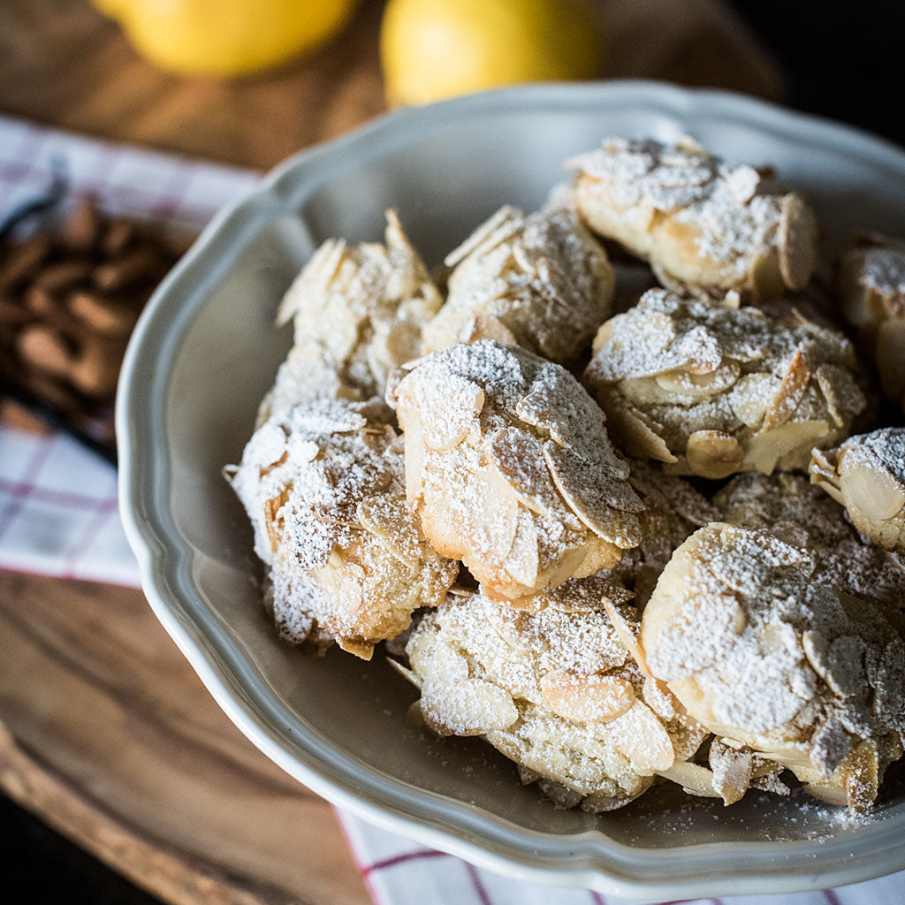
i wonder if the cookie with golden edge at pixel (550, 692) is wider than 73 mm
No.

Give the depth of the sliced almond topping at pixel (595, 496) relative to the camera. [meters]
~0.222 m.

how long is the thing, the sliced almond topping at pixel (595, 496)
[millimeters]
~21 mm.

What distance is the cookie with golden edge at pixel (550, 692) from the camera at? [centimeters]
~22.7 cm.

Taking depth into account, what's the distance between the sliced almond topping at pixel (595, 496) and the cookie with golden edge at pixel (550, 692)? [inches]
~1.3 in.

